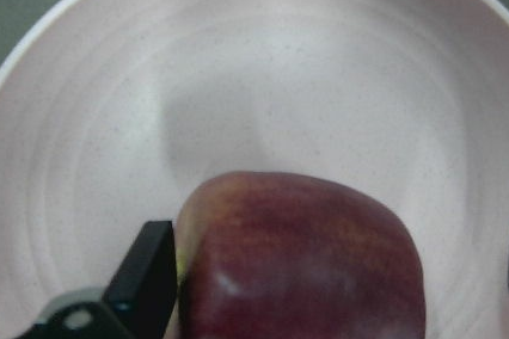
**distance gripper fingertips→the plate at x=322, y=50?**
Distance is 6.0 centimetres.

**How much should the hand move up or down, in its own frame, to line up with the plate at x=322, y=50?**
Go 4.9 centimetres up.

